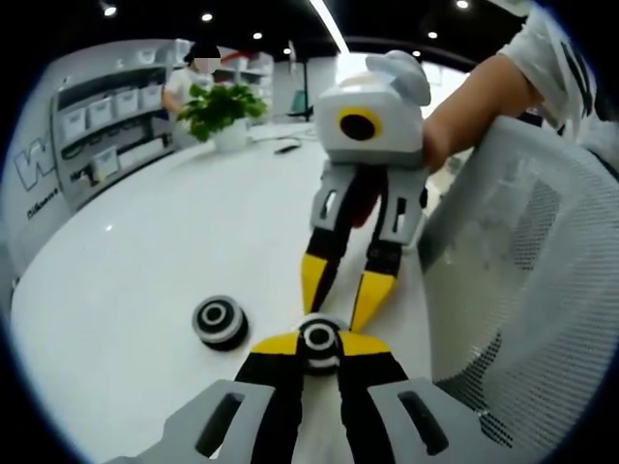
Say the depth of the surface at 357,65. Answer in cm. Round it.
333
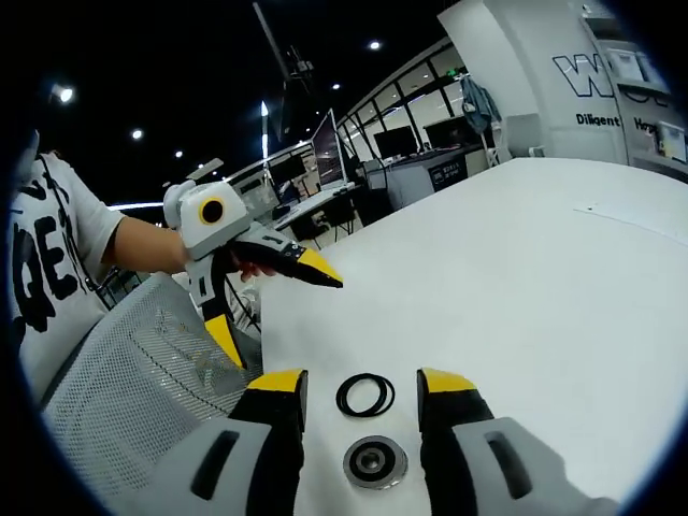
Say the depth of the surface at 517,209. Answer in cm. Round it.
37
